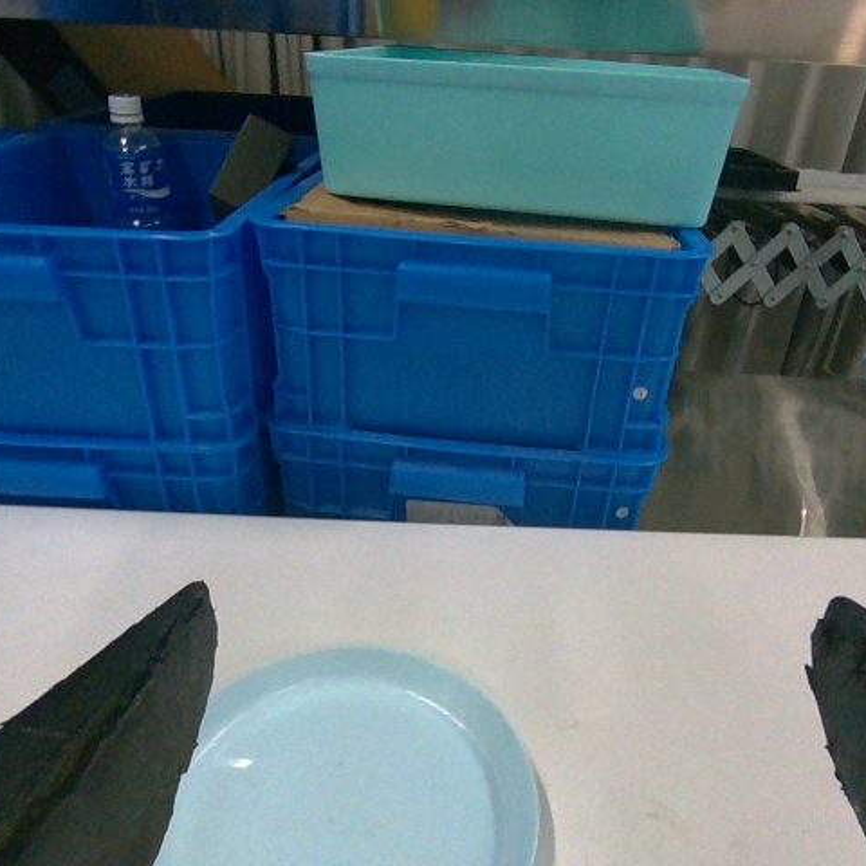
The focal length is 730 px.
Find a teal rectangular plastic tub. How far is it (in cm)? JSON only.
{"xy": [516, 128], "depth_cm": 51.4}
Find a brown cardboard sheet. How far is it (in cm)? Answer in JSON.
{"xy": [471, 219], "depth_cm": 55.3}
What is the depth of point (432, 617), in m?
0.46
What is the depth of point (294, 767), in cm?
35.9
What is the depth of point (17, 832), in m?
0.06
